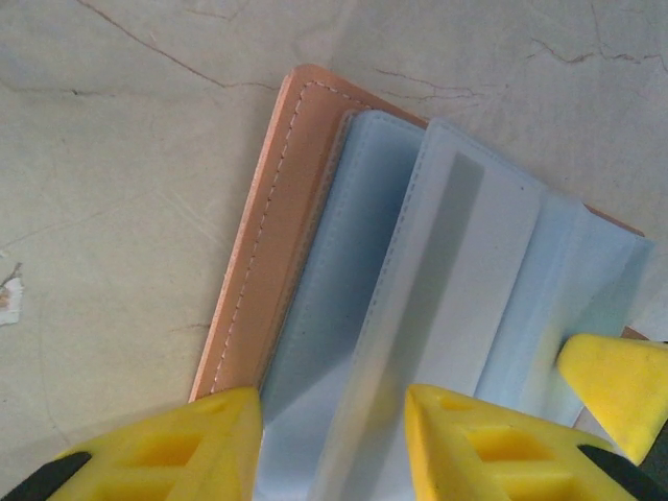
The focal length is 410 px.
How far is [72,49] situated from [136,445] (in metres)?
0.066

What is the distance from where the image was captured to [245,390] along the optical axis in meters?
0.086

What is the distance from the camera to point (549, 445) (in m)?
0.064

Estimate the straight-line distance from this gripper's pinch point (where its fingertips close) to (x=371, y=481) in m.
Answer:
0.024

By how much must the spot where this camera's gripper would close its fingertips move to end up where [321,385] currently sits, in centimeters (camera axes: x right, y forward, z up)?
(-0.2, 0.2, 0.4)

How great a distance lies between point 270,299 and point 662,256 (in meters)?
0.185

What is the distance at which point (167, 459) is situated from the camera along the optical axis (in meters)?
0.072

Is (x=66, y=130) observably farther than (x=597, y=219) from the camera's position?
No

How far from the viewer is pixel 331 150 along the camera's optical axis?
0.087 metres

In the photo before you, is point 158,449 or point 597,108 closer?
point 158,449

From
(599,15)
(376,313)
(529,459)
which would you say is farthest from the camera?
(599,15)

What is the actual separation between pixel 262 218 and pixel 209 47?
0.034 metres

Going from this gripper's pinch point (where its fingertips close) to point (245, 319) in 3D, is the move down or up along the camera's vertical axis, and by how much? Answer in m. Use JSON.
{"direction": "up", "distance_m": 0.021}

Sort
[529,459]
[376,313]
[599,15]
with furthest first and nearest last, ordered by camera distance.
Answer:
[599,15]
[376,313]
[529,459]

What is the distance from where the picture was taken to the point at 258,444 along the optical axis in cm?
9.0

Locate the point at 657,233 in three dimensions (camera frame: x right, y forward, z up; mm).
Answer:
(140, 173, 8)

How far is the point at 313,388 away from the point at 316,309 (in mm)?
20

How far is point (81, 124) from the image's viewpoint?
2.74 inches

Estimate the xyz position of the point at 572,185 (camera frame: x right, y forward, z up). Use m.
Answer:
(0.083, 0.138, 0.023)

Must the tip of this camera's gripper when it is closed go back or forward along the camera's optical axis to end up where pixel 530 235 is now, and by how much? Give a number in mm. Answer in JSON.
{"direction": "forward", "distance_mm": 20}

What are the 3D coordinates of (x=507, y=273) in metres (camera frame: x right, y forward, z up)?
(0.049, 0.111, -0.006)

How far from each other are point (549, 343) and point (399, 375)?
72 mm

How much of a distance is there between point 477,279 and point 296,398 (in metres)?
0.053

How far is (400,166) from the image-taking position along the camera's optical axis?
88mm

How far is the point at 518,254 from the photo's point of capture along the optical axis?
0.111 meters

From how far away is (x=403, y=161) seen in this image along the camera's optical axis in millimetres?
88

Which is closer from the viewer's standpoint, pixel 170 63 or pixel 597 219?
pixel 170 63
